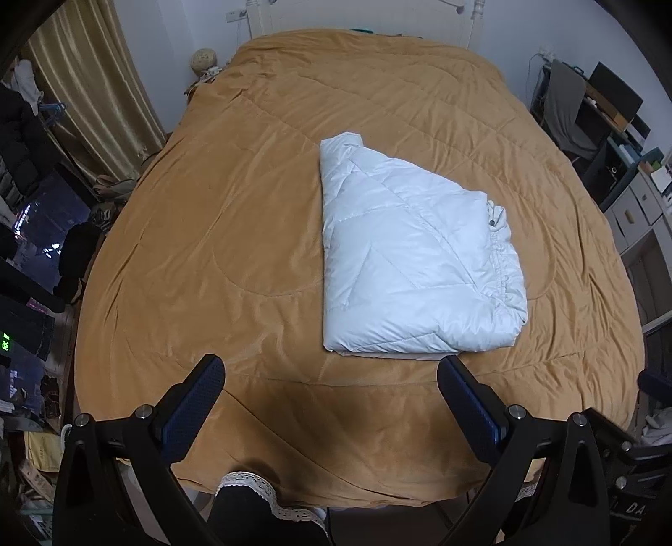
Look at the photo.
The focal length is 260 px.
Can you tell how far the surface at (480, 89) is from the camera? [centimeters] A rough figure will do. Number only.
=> 82
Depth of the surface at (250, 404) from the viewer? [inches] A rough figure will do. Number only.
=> 13
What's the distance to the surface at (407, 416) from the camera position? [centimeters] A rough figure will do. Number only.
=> 33
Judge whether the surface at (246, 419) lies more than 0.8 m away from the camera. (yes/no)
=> no
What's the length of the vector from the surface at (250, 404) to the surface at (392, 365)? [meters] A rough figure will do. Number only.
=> 0.22
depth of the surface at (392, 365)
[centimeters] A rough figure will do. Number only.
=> 37
